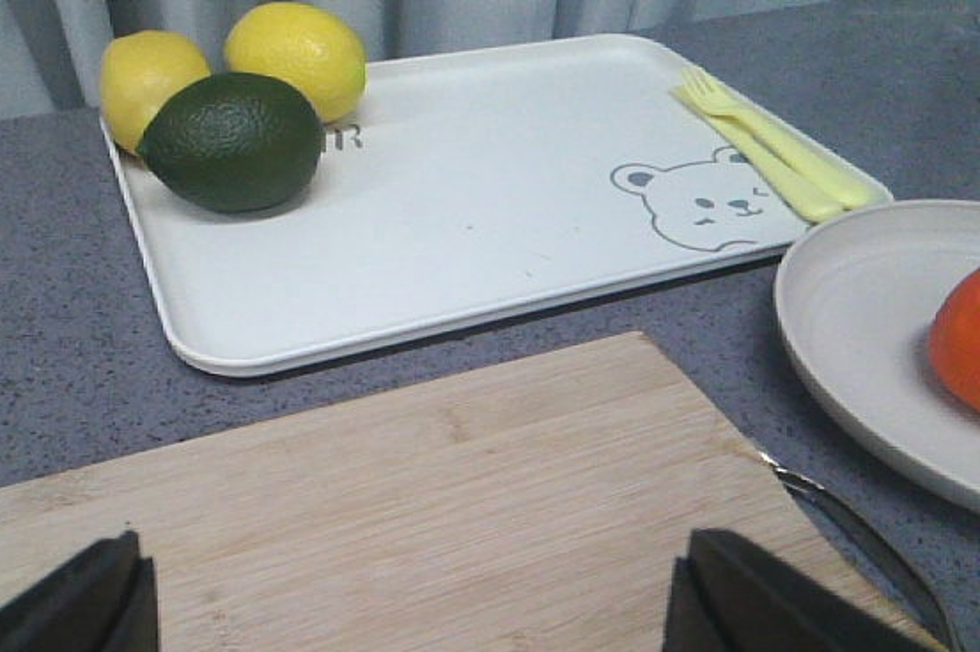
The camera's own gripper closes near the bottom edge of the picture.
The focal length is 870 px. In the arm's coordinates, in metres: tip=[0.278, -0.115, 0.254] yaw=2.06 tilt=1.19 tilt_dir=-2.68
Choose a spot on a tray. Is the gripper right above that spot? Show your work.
Tray: at (502, 181)
Spot straight below the gripper: below the picture
Offset right in the picture ≈ 0.062 m
Offset up in the picture ≈ 0.363 m
Picture right, in the arm's axes = (cos(yaw), sin(yaw)) = (cos(2.06), sin(2.06)) = (-0.470, 0.883)
Picture up, in the arm's axes = (-sin(yaw), cos(yaw)) = (-0.883, -0.470)
Move = offset right × picture right + offset up × picture up = 0.062 × (-0.470, 0.883) + 0.363 × (-0.883, -0.470) = (-0.350, -0.116) m
New position = tip + move = (0.278, -0.115) + (-0.350, -0.116) = (-0.072, -0.231) m
Distance to move = √((-0.350)² + (-0.116)²) = 0.369 m
Lined up (within 0.02 m)? 0.369 ≥ 0.02, so no
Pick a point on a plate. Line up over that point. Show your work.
Plate: at (863, 282)
Spot straight below the gripper: below the picture
Offset right in the picture ≈ 0.225 m
Offset up in the picture ≈ 0.276 m
Picture right, in the arm's axes = (cos(yaw), sin(yaw)) = (cos(2.06), sin(2.06)) = (-0.470, 0.883)
Picture up, in the arm's axes = (-sin(yaw), cos(yaw)) = (-0.883, -0.470)
Move = offset right × picture right + offset up × picture up = 0.225 × (-0.470, 0.883) + 0.276 × (-0.883, -0.470) = (-0.349, 0.069) m
New position = tip + move = (0.278, -0.115) + (-0.349, 0.069) = (-0.071, -0.046) m
Distance to move = √((-0.349)² + 0.069²) = 0.356 m
Already lined up (within 0.02 m)? 0.356 ≥ 0.02, so no
